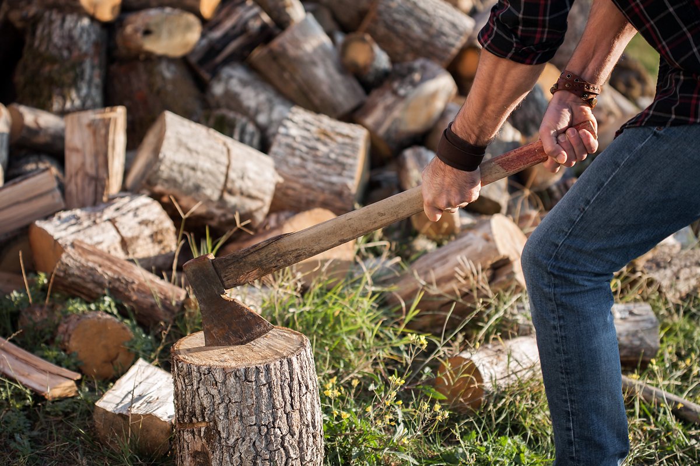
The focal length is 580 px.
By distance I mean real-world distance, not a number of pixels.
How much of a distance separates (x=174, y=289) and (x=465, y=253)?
1.48m

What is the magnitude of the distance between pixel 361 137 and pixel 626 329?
2011 mm

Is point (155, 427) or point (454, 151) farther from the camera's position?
point (155, 427)

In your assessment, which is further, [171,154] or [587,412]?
[171,154]

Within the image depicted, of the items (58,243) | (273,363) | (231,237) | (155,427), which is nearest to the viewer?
(273,363)

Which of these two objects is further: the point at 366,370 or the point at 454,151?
the point at 366,370

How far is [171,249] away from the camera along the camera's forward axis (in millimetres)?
3250

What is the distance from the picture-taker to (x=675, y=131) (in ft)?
4.63

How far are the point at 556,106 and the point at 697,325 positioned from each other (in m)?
2.24

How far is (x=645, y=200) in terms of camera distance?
1.45m

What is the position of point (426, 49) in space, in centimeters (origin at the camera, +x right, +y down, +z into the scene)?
(62, -147, 470)

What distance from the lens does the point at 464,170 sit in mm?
1714

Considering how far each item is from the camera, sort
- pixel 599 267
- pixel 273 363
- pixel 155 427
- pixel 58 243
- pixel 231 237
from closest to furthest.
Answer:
pixel 599 267, pixel 273 363, pixel 155 427, pixel 58 243, pixel 231 237

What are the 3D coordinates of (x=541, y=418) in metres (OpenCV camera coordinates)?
(0.80, 0.78, 2.45)

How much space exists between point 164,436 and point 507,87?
5.64 feet

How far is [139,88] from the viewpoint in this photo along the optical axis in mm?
4434

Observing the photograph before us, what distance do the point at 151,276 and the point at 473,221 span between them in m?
2.07

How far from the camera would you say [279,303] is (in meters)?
2.72

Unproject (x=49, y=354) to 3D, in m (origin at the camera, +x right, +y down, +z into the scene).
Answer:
(-1.31, 0.53, 2.55)

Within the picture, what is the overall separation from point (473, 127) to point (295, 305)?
1444 millimetres

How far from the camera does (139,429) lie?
216 cm

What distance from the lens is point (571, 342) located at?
160cm

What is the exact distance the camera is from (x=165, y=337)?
9.12 feet
